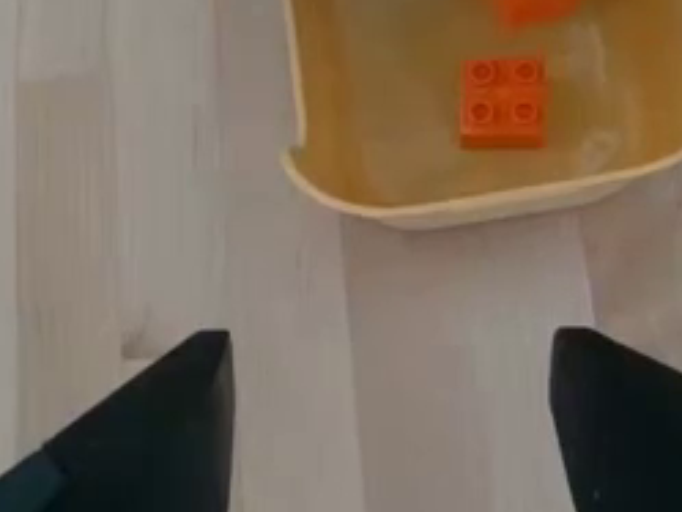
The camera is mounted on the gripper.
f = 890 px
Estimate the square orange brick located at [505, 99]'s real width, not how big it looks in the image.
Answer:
1.3in
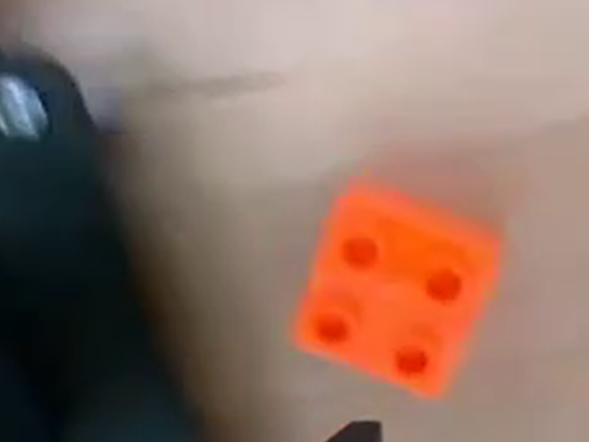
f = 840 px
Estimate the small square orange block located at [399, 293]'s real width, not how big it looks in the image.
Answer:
1.3in
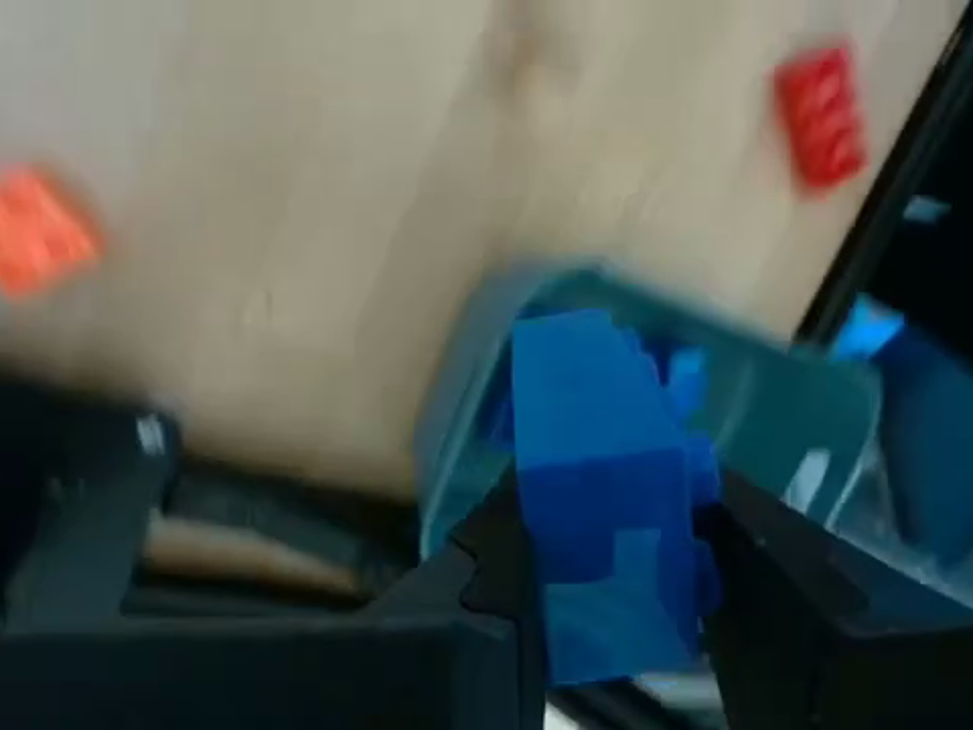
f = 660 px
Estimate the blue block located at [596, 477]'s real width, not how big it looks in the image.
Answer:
0.8in
